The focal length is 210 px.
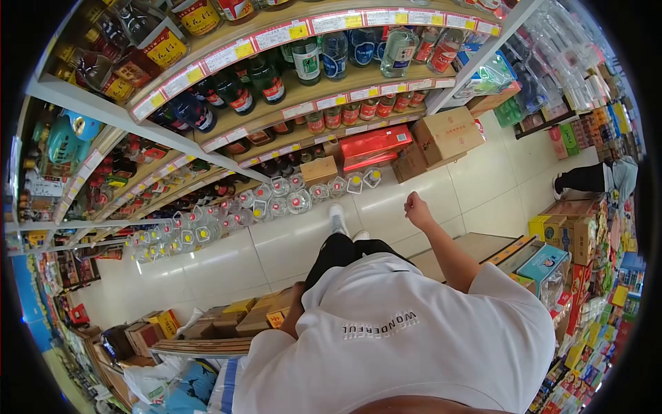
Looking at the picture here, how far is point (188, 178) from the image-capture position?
2.748 ft

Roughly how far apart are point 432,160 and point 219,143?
0.898 metres

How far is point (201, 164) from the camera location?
0.817 metres

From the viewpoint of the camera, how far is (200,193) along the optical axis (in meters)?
1.209

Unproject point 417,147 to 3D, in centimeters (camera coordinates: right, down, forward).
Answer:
(45.4, -31.5, 99.3)

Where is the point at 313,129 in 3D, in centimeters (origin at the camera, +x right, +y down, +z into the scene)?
(-6.1, -30.1, 76.7)

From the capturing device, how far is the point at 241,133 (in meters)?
0.564

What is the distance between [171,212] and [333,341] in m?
1.517

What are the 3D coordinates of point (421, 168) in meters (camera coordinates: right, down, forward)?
(0.478, -0.208, 1.020)

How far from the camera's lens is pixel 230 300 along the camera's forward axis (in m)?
1.543

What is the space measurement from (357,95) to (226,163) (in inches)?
22.65

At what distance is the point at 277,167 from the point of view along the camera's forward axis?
124.6 cm

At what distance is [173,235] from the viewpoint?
139.3 centimetres

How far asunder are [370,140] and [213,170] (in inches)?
29.01

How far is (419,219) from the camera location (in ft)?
1.878

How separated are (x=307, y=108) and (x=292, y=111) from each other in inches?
1.66

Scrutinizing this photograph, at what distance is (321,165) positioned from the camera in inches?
45.07
